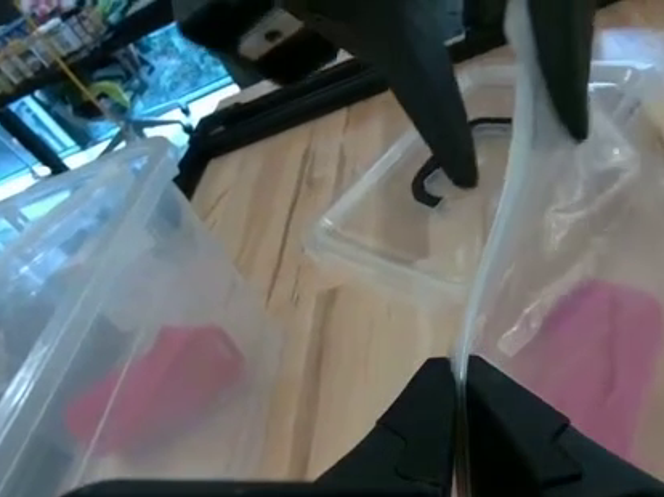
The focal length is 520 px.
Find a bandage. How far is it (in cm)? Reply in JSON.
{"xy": [599, 347], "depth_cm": 26.6}
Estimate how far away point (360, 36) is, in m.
0.151
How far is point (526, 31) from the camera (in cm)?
12.9
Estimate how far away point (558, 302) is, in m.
0.294
